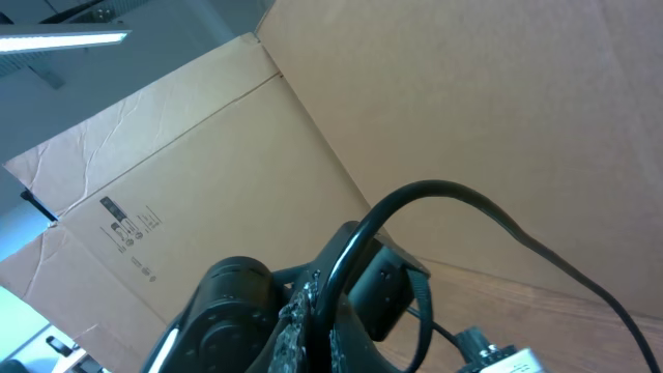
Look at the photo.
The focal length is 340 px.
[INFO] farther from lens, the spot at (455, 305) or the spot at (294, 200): The spot at (294, 200)
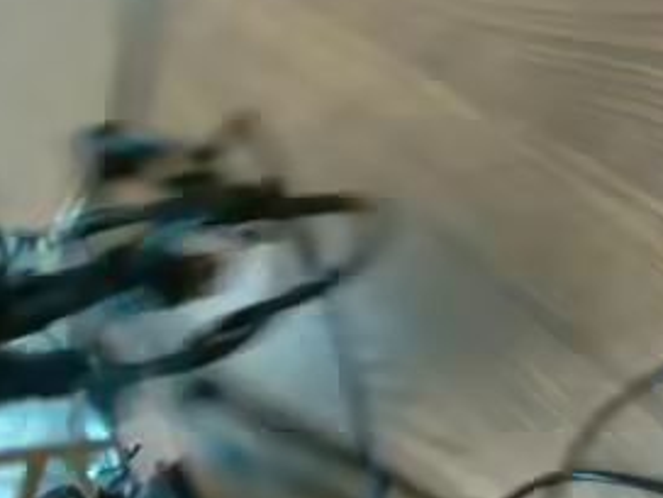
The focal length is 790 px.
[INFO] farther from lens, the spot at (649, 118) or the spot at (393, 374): The spot at (393, 374)
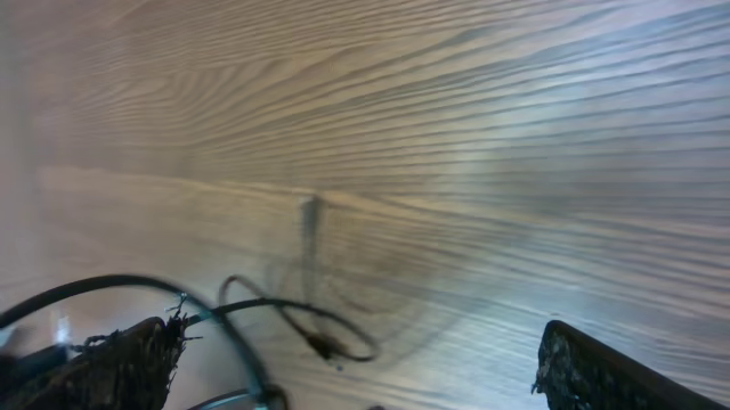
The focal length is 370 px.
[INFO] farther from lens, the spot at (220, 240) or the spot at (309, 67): The spot at (220, 240)
